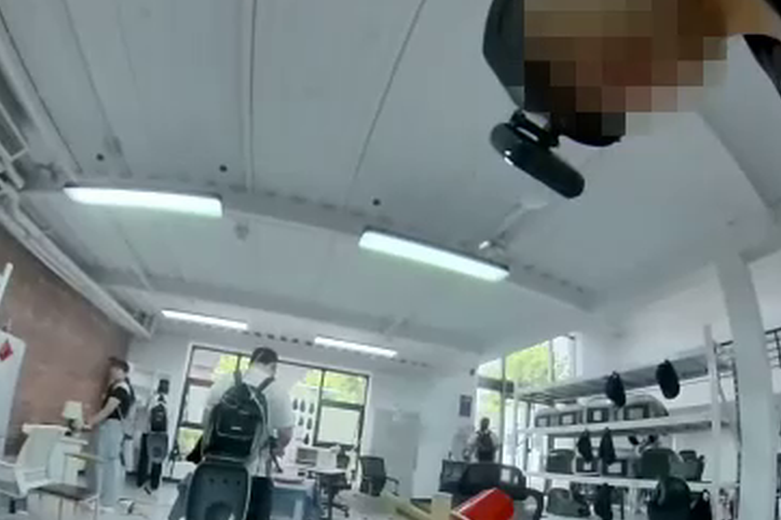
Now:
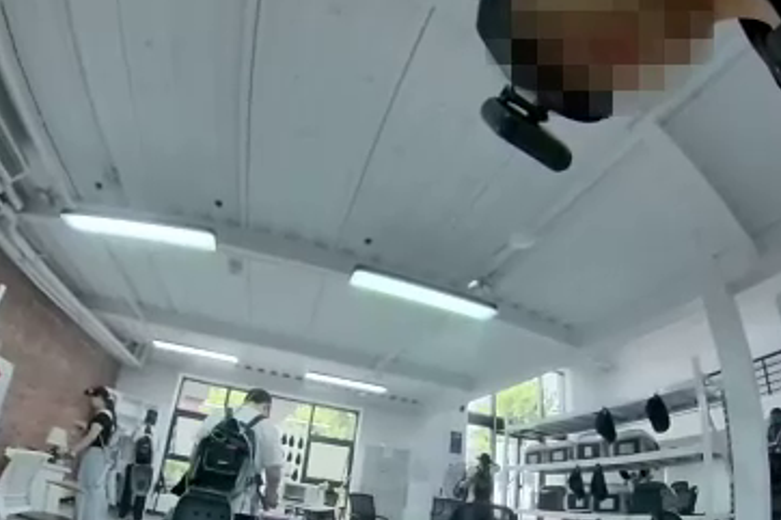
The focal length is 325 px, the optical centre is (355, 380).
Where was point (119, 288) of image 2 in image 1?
[126, 259]
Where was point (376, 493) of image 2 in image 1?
[386, 455]
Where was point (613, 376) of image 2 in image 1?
[625, 341]
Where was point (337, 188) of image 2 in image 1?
[344, 149]
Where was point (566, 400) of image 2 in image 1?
[576, 364]
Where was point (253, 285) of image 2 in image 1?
[260, 250]
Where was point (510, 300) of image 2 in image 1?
[522, 262]
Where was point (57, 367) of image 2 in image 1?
[68, 342]
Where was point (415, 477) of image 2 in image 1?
[424, 440]
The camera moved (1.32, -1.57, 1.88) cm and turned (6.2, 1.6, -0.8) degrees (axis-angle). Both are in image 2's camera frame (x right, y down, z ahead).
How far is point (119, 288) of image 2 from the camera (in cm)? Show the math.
Same point in image 1: (126, 259)
Lens distortion: too large to triangulate
Depth by eye: about 354.2 cm
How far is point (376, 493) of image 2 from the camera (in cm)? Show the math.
Same point in image 1: (386, 455)
Lens distortion: small
Without the rotation = (386, 455) rotated by (-6.2, -1.6, 0.8) degrees = (376, 493)
Disparity in x = 376 - 376 = 0 px, too small to triangulate
Depth by eye: about 564.3 cm
